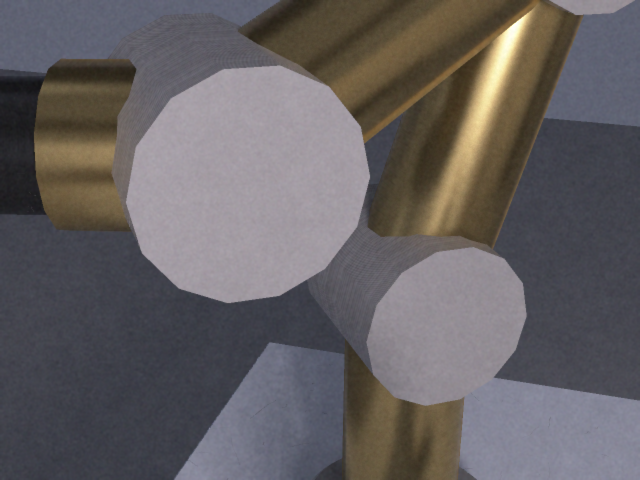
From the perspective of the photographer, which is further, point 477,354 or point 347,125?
point 477,354

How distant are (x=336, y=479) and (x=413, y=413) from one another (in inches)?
4.86

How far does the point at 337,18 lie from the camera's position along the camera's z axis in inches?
17.28

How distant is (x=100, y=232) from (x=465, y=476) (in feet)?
9.762

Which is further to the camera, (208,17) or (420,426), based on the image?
(420,426)

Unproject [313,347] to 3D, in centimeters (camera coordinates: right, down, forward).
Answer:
(-1.8, 30.2, 280.9)

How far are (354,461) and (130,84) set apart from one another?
0.320 meters

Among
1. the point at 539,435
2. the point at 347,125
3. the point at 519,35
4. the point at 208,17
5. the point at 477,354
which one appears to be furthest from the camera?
the point at 539,435

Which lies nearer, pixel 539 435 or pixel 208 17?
pixel 208 17

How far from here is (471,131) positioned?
54.6cm

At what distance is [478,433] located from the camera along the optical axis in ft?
2.671

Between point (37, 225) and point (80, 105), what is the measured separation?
3310 millimetres

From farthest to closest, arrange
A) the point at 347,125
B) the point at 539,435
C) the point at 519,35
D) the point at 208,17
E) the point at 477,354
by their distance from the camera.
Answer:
the point at 539,435 → the point at 477,354 → the point at 519,35 → the point at 208,17 → the point at 347,125

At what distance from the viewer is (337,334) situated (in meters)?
2.879

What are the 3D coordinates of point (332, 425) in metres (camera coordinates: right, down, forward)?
(0.010, 0.153, 0.823)

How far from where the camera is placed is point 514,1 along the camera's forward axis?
49.4 cm

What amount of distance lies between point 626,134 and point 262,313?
241.5 cm

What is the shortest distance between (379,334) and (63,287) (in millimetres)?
2722

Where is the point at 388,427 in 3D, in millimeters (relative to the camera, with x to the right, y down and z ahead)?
(42, 115, 610)

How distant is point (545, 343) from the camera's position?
111.92 inches

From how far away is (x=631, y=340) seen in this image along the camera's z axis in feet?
9.394

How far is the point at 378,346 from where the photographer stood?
55.4cm

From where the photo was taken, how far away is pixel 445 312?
561mm
